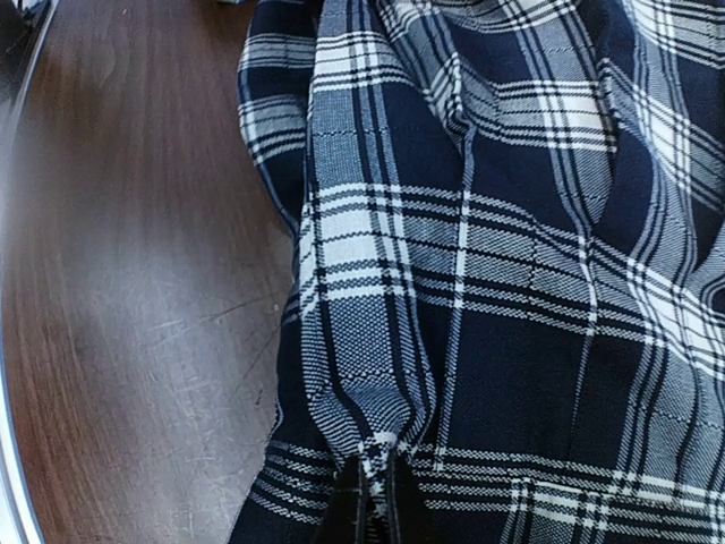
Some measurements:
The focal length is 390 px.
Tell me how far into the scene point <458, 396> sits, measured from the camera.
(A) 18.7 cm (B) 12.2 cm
(B) 12.2 cm
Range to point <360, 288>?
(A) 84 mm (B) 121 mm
(B) 121 mm
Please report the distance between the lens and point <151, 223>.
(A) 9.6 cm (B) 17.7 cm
(B) 17.7 cm
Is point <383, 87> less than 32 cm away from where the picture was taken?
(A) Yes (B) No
(A) Yes
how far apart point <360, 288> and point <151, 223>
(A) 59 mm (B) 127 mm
(B) 127 mm
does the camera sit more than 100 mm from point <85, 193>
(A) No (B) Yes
(B) Yes
